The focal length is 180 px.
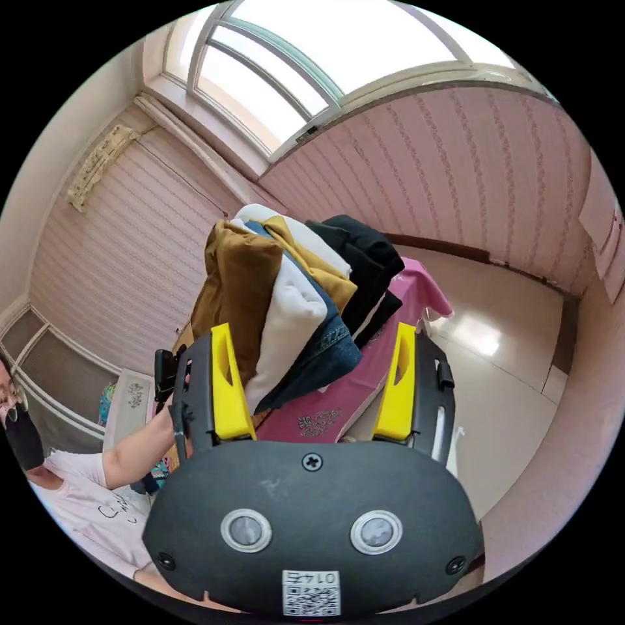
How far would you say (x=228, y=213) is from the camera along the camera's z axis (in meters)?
1.694

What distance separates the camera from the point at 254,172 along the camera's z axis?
1299 millimetres

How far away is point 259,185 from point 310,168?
2.883 feet

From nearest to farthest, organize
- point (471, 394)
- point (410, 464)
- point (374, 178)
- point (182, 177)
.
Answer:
point (410, 464)
point (471, 394)
point (374, 178)
point (182, 177)

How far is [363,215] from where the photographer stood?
1.029m

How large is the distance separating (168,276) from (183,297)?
0.305 metres

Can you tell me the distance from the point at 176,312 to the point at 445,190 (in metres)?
2.570

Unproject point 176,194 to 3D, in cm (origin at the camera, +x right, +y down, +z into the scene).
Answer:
(-142.8, -128.5, 131.0)

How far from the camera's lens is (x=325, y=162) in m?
0.780

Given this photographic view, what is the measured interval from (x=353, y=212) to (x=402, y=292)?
3.139 feet

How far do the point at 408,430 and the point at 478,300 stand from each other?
31.63 inches

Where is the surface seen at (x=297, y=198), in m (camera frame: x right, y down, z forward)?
(-0.148, -1.021, 1.360)

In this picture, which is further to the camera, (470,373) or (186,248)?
(186,248)

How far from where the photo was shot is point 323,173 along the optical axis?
0.883 m

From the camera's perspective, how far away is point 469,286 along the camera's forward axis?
598mm

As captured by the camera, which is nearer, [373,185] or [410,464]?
[410,464]

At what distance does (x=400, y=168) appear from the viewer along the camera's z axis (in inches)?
21.16

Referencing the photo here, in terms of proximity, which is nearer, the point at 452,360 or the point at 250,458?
the point at 250,458

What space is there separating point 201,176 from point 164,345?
2.034 m

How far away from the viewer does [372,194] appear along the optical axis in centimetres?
79.4

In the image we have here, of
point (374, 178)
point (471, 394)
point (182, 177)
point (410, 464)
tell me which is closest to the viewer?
point (410, 464)

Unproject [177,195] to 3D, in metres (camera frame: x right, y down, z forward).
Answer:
(-1.423, -1.273, 1.320)

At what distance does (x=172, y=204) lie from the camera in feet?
4.398
